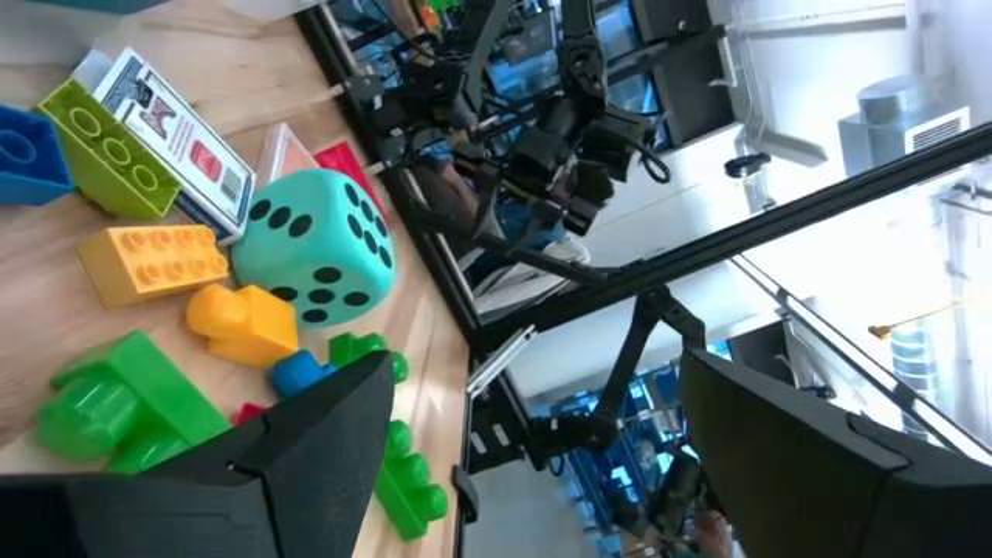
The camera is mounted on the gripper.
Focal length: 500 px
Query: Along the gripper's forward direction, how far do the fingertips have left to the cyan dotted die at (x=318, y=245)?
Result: 19.3cm
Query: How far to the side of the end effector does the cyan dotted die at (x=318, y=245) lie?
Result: Left by 11.9cm
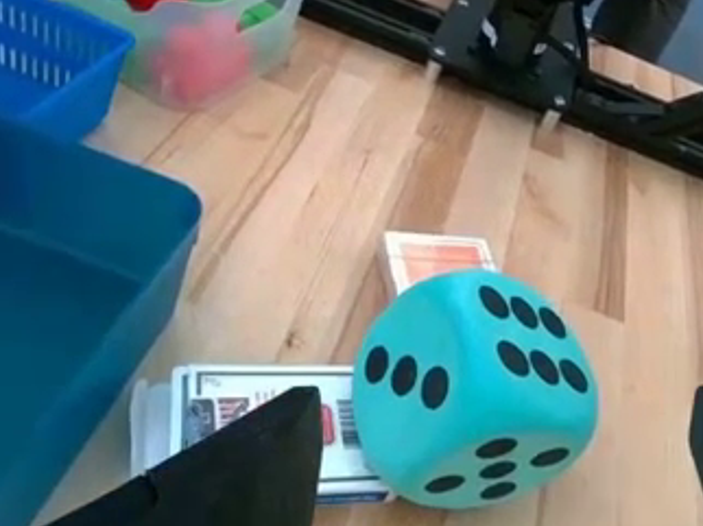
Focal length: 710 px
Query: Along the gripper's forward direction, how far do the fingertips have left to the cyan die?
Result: 14.5cm
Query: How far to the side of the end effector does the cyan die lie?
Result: Left by 0.4cm
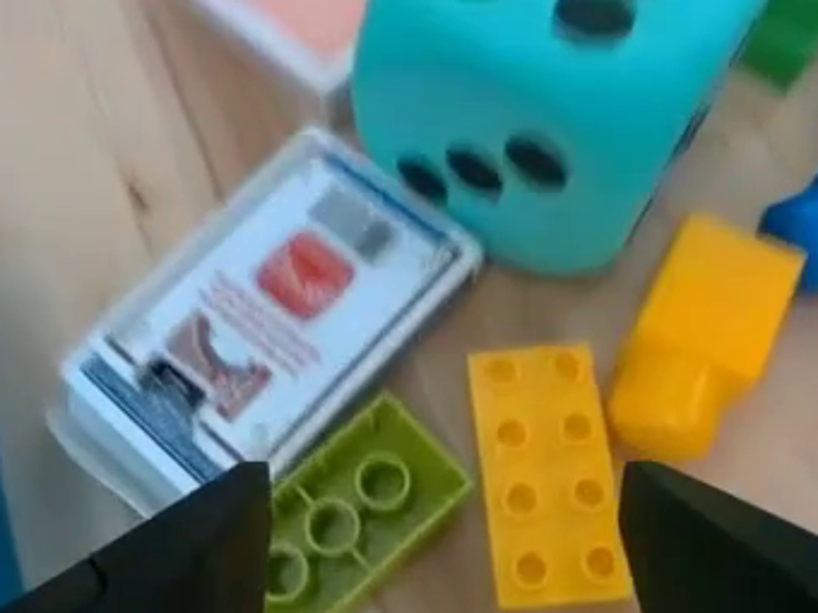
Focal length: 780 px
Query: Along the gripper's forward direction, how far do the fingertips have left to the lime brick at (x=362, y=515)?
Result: 6.7cm
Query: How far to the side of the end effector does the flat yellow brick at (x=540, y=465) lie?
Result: Right by 2.7cm
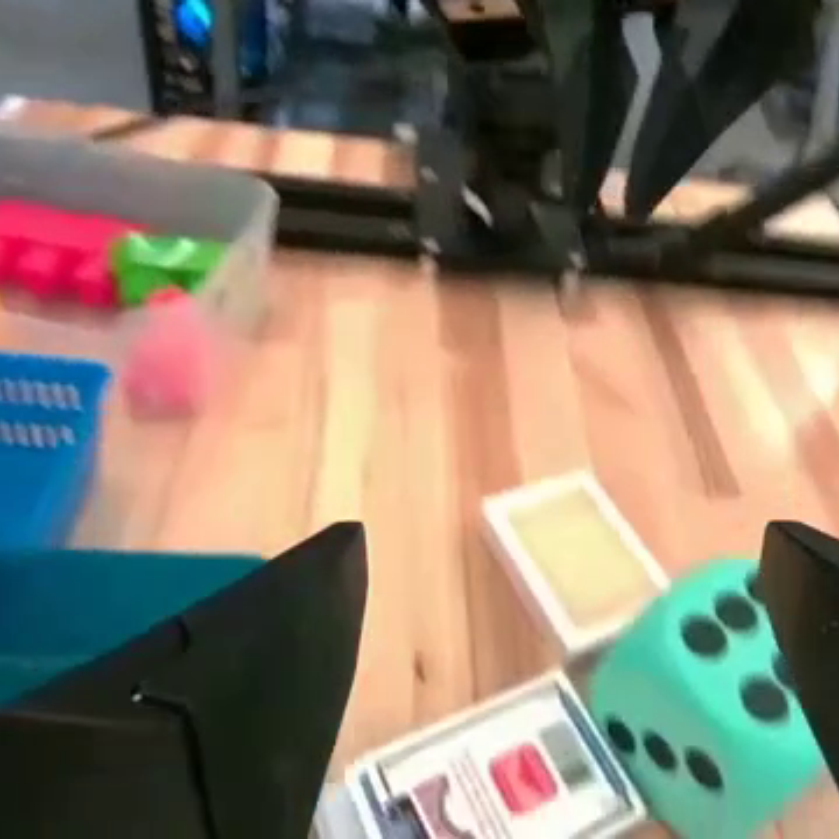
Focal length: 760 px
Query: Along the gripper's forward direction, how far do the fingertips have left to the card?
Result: 22.7cm
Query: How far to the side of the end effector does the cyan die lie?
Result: Right by 5.7cm
